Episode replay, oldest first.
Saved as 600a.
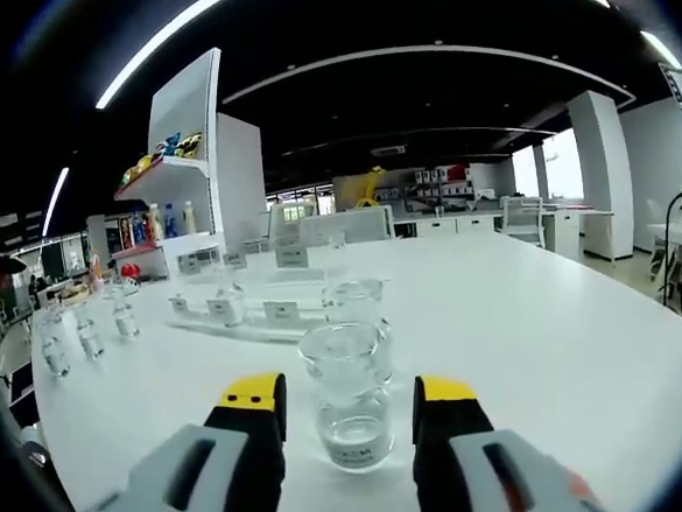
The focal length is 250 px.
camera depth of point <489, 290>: 0.35 meters.
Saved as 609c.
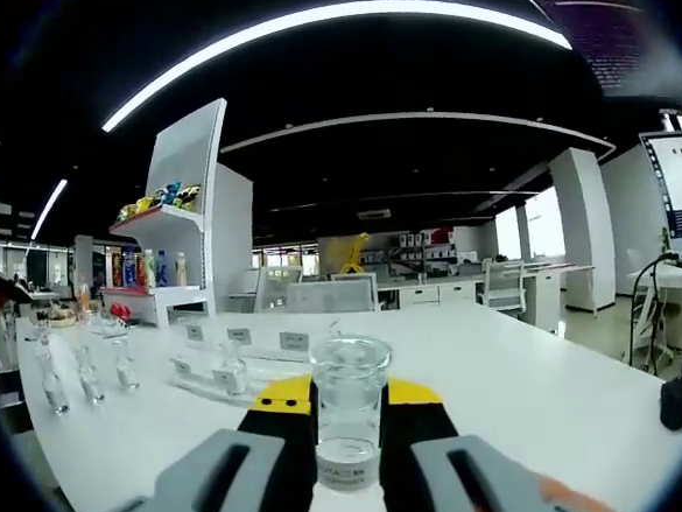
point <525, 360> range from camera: 0.34 meters.
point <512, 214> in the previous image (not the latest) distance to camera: 2.01 meters.
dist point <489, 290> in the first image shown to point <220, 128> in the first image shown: 3.57 meters.
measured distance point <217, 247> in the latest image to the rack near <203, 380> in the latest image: 3.03 meters.
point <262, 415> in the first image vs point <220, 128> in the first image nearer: Point <262, 415> in the first image.
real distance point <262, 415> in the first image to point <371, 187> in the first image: 2.70 meters.
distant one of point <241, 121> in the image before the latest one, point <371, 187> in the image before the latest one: Point <241, 121> in the image before the latest one.
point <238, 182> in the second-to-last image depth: 3.13 meters.
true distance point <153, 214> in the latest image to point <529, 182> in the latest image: 5.87 meters.
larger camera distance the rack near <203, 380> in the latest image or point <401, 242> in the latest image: Point <401, 242> in the latest image.
